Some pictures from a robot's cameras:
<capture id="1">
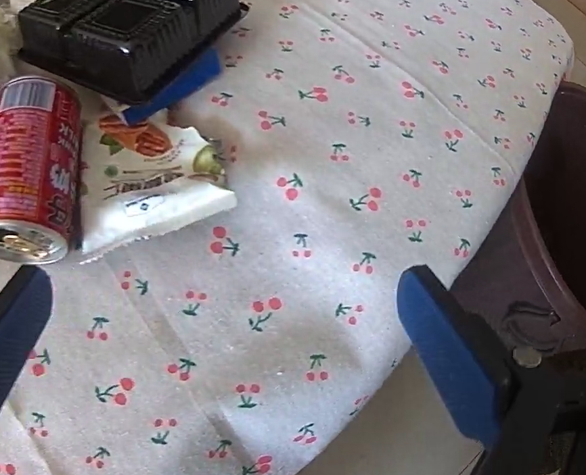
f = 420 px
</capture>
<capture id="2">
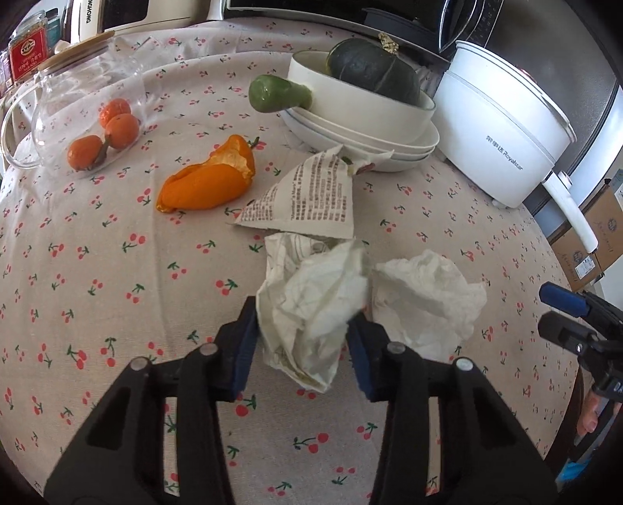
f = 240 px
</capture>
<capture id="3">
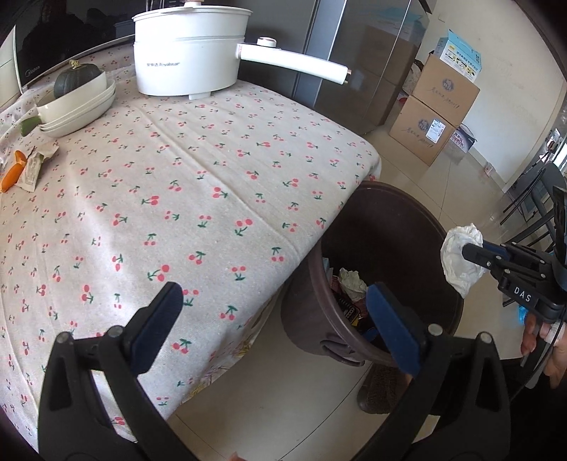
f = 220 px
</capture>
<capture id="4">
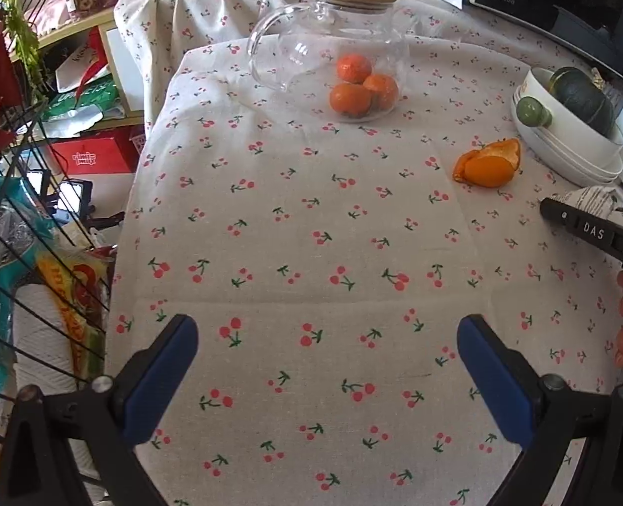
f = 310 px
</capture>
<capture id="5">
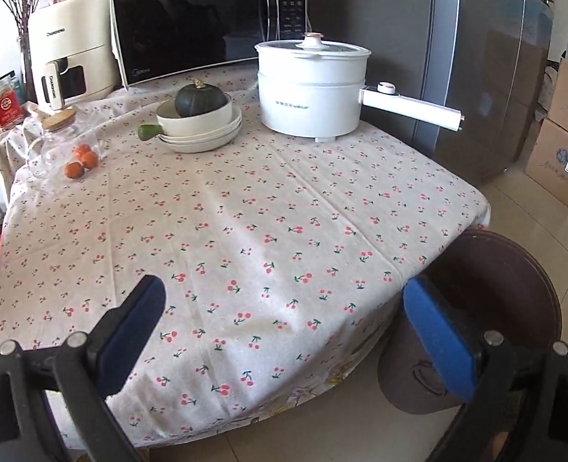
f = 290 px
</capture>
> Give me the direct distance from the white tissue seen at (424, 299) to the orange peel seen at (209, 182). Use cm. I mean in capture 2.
Best guess: 14.7 centimetres.
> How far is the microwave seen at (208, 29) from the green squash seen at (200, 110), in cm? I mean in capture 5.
22.0 centimetres or so.
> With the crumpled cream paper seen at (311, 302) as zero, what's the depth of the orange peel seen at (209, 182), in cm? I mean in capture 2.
The orange peel seen at (209, 182) sits 4.7 centimetres further back.
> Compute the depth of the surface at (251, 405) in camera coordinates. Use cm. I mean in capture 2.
Looks like 9.7 centimetres.
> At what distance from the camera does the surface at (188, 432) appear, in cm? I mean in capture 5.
That's 22.4 centimetres.
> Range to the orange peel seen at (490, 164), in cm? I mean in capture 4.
Looks like 22.5 centimetres.
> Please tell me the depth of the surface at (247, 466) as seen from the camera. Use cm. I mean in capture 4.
I'd estimate 13.0 centimetres.
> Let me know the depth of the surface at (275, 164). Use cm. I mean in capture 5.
46.7 centimetres, roughly.
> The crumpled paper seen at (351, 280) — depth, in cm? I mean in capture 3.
43.2 centimetres or so.
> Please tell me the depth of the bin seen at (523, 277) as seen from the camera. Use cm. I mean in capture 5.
Looks like 34.0 centimetres.
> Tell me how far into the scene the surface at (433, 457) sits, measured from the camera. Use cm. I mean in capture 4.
13.4 centimetres, roughly.
